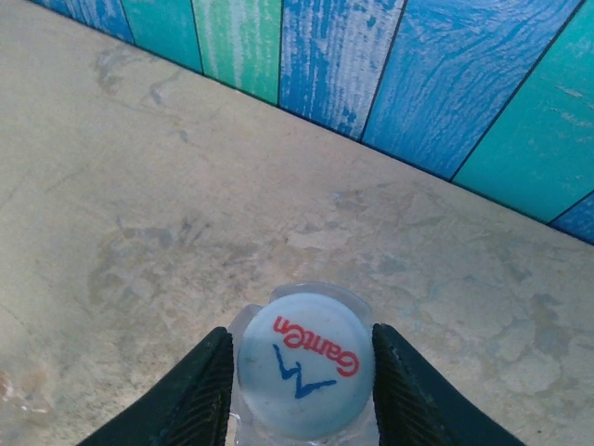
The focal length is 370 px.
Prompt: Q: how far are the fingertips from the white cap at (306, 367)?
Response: 1.1 centimeters

